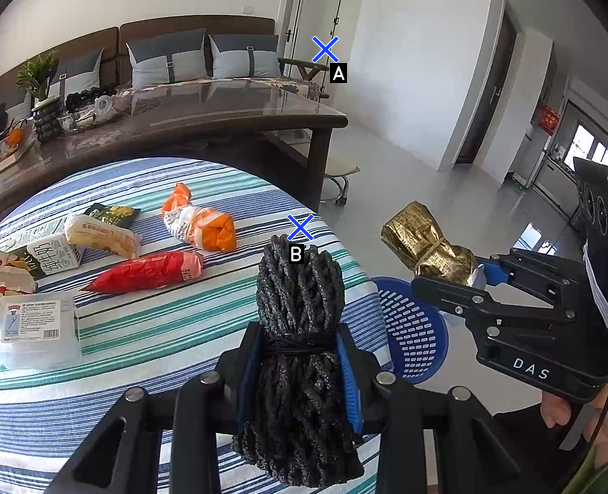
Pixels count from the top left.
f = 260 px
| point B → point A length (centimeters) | 303.9 |
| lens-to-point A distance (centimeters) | 231.1 |
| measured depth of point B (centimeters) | 30.8 |
